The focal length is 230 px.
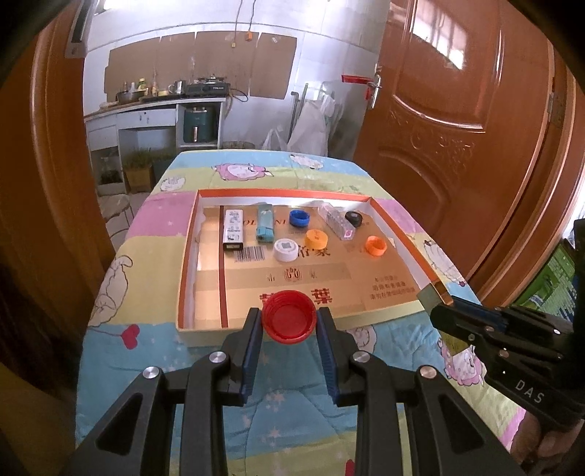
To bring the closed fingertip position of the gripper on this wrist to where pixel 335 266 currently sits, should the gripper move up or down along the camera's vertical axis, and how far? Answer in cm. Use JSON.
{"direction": "up", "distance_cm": 2.2}

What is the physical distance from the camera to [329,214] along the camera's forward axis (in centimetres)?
33.2

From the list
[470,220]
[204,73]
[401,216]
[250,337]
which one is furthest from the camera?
[204,73]

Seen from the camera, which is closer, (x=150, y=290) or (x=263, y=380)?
(x=263, y=380)

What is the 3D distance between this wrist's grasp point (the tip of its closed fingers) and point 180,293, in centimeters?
10.2

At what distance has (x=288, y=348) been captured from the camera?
18.9 cm

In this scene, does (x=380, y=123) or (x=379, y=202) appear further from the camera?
(x=380, y=123)

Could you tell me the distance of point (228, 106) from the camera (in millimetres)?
1556

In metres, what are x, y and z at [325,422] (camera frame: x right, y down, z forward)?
(0.028, 0.133, 0.142)

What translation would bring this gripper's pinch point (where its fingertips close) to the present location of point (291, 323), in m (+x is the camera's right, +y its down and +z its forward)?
(0.001, 0.002, -0.010)

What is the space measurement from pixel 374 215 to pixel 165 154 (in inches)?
71.19

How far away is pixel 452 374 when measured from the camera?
0.582ft

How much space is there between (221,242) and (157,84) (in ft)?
6.902

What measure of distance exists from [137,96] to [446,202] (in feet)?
6.414

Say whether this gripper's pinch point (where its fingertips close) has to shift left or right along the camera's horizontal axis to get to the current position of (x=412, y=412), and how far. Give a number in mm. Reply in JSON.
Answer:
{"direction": "right", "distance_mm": 44}

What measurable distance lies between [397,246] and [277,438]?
0.988 ft

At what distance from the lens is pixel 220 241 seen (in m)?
0.271

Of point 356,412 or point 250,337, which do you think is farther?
point 356,412

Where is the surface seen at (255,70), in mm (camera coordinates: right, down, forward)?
(-310, -1617, 1445)

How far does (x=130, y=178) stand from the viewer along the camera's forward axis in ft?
4.620

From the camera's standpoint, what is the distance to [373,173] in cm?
93.7

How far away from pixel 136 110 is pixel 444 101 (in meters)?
1.776

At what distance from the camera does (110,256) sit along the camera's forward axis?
0.706 feet

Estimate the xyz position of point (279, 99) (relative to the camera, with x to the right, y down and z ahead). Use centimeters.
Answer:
(-10.4, -141.6, 167.9)

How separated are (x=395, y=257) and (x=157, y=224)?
34.7 cm

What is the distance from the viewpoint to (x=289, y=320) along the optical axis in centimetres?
12.1

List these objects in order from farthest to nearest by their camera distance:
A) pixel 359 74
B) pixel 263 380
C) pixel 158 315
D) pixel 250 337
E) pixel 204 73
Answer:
1. pixel 359 74
2. pixel 204 73
3. pixel 158 315
4. pixel 263 380
5. pixel 250 337
